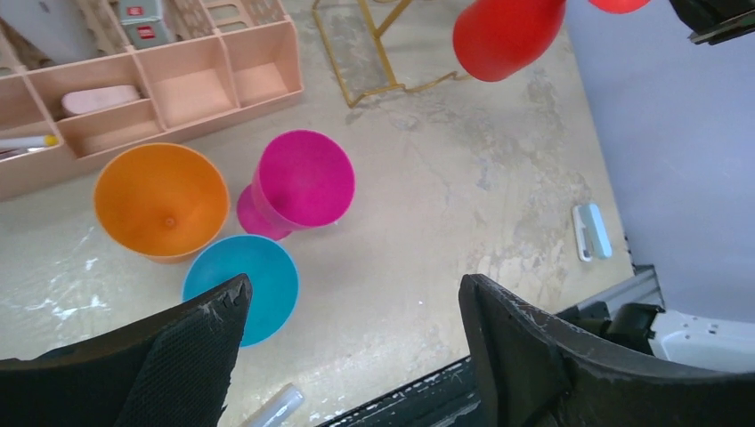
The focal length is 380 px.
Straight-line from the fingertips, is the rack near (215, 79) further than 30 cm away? yep
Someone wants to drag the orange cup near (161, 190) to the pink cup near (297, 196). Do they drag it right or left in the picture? right
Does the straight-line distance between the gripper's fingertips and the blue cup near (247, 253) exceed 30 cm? nope
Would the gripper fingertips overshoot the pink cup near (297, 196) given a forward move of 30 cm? yep
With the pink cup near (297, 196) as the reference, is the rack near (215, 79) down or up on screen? up
